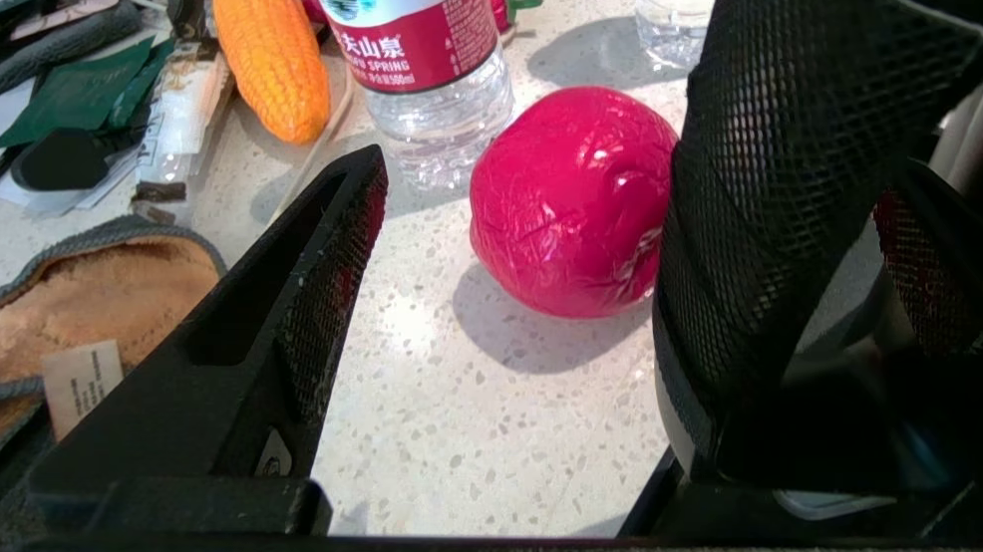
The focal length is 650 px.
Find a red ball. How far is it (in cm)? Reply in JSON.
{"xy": [569, 181], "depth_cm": 20.2}
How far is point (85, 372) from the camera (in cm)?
21.2
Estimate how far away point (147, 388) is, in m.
0.08
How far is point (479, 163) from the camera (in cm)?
21.7
